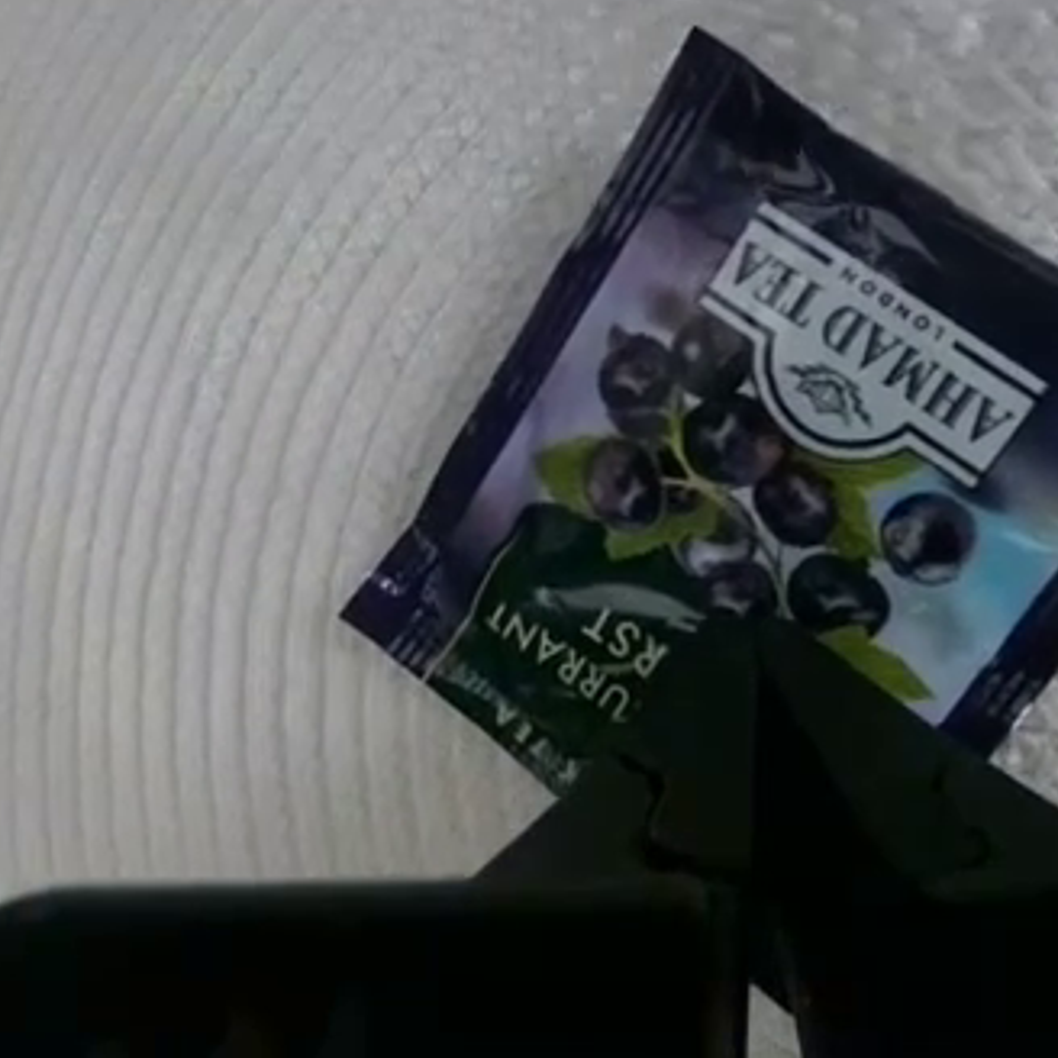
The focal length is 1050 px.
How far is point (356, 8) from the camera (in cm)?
12.2
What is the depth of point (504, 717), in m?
0.104
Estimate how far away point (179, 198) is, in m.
0.126
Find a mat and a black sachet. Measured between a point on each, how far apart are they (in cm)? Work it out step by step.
Mat: at (98, 382), depth ≈ 12.8 cm
Black sachet: at (808, 449), depth ≈ 9.5 cm
Difference across the image ≈ 8.3 cm
Depth difference = 12.8 - 9.5 = 3.3 cm
Straight-line distance = √(difference across the image² + depth difference²) = √(8.3² + 3.3²) = 8.9 cm
